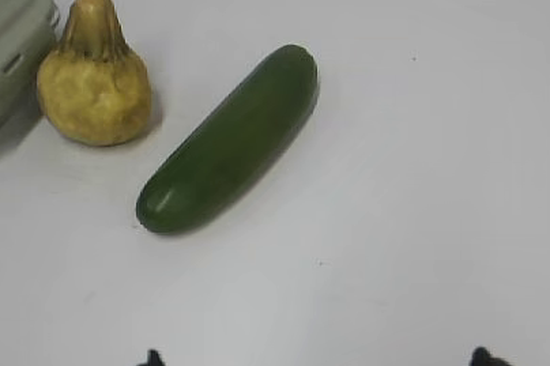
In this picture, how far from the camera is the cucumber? 0.407 m.
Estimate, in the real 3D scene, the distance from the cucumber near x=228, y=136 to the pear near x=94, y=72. 0.086 m.
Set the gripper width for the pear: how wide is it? 0.065 m.
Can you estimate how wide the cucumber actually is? 0.049 m.
